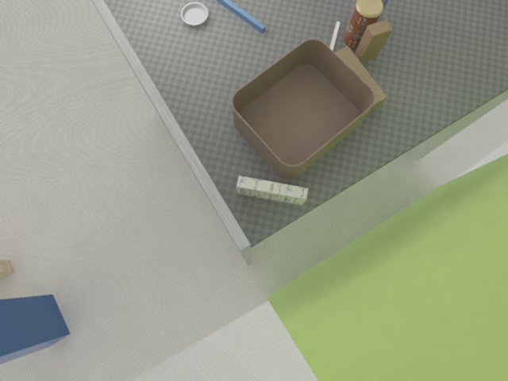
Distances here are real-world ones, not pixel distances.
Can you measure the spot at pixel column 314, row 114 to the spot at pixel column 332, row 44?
Roughly 21 centimeters.
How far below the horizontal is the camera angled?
Roughly 76 deg.
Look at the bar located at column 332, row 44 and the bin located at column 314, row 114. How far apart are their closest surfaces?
Roughly 4 centimeters.
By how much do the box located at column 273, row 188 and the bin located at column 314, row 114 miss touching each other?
Roughly 3 centimeters.
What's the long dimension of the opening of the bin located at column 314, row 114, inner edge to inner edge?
Roughly 27 centimeters.
